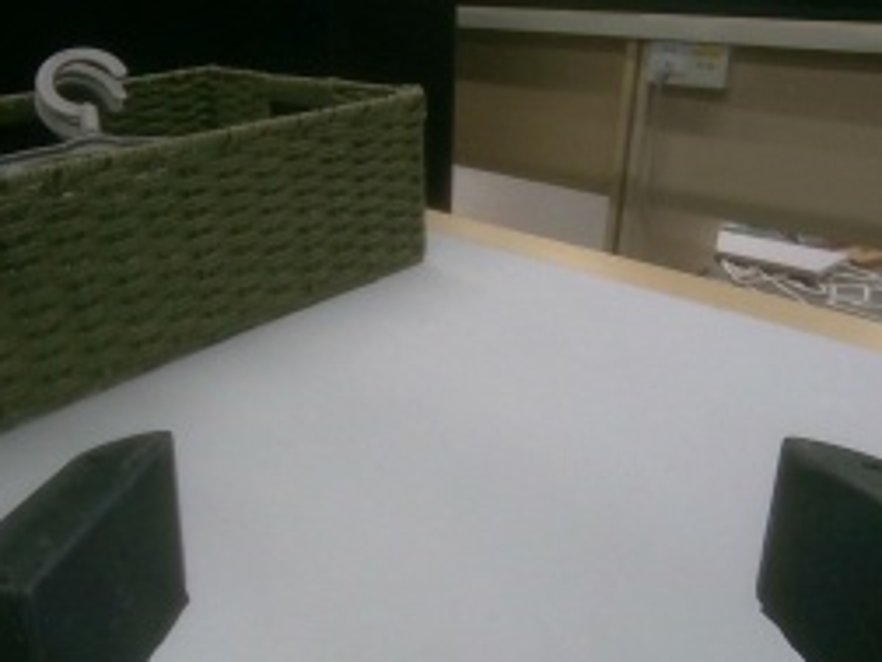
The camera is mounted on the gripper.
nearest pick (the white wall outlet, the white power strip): The white wall outlet.
